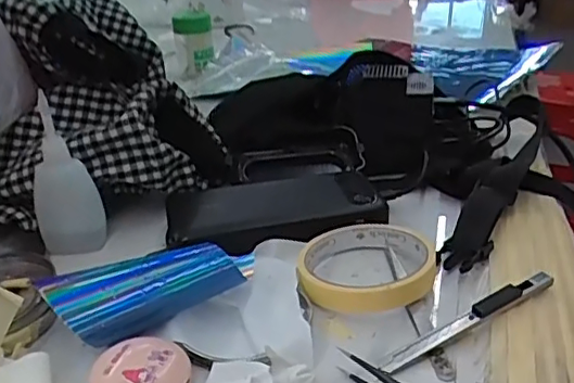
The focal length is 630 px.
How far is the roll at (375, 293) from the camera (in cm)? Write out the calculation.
Endpoints: (296, 268), (437, 268)
Real span ≈ 9.1 cm
Apparent span = 437 - 296 = 141 px
Depth = focal length · real span / apparent span = 630 · 9.1 / 141 = 40.7 cm
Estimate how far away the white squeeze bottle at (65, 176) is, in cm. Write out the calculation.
Endpoints: (40, 89), (75, 254)
Real span ≈ 11.5 cm
Apparent span = √((75 - 40)² + (254 - 89)²) = 169 px
Depth = focal length · real span / apparent span = 630 · 11.5 / 169 = 42.9 cm
